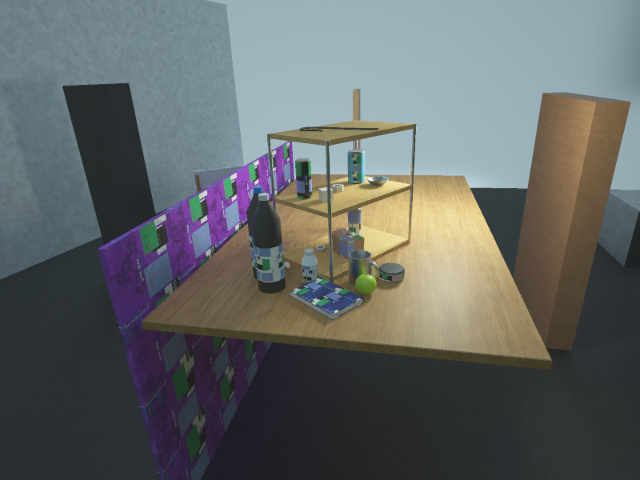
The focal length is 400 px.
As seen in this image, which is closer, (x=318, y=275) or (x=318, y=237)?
(x=318, y=275)

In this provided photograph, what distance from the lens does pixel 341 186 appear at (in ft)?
4.781

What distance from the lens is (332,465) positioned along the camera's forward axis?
1702mm

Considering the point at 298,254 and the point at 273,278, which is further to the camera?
the point at 298,254

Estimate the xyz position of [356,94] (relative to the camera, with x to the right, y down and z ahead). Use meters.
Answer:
(0.244, -0.979, 2.713)

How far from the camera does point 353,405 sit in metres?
2.005

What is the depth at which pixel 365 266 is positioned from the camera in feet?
4.167

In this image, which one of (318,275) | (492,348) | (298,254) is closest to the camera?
(492,348)

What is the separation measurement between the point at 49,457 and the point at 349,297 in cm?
162.3

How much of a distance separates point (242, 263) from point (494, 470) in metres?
1.324

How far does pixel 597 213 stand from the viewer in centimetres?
201.0

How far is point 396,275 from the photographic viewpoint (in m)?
1.296

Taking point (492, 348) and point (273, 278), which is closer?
point (492, 348)

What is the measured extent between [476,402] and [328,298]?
1.249 meters

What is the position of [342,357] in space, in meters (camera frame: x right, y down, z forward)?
(0.132, 0.680, 2.347)

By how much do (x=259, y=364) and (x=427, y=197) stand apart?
1321 mm

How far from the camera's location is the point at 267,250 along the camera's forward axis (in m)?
1.220

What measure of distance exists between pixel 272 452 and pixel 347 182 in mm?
1211

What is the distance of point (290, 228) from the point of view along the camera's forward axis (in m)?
1.813

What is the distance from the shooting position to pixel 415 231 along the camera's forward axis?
1717 millimetres

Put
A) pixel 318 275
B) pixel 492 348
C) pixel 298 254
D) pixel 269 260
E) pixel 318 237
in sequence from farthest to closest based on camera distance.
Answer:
1. pixel 318 237
2. pixel 298 254
3. pixel 318 275
4. pixel 269 260
5. pixel 492 348

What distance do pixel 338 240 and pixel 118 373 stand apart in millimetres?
1646

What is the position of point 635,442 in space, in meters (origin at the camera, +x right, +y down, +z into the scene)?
(1.363, 0.872, 1.748)
